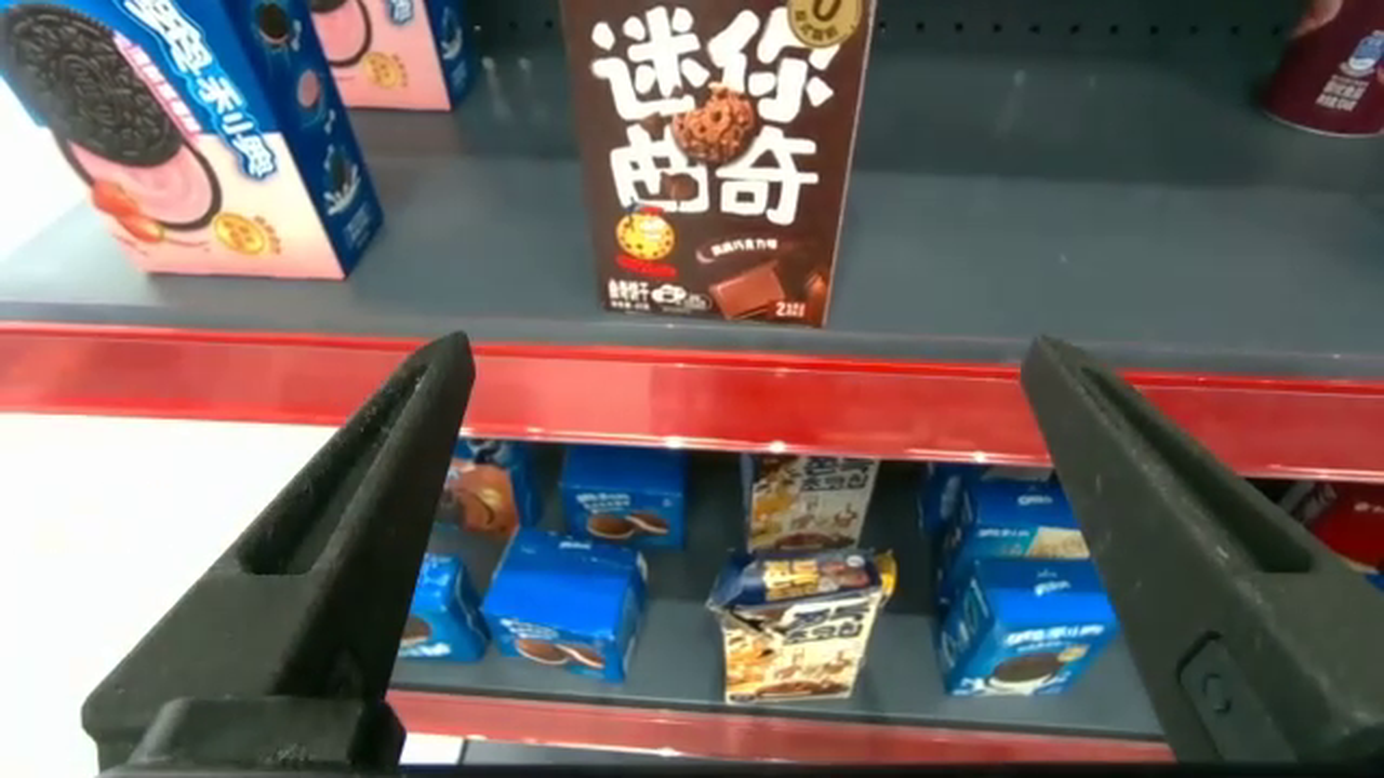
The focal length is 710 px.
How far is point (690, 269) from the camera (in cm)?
25.8
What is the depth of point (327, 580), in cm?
7.8
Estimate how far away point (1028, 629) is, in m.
0.484
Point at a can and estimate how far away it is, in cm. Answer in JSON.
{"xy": [1324, 96], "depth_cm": 36.9}
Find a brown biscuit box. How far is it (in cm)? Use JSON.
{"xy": [719, 83], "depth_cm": 21.2}
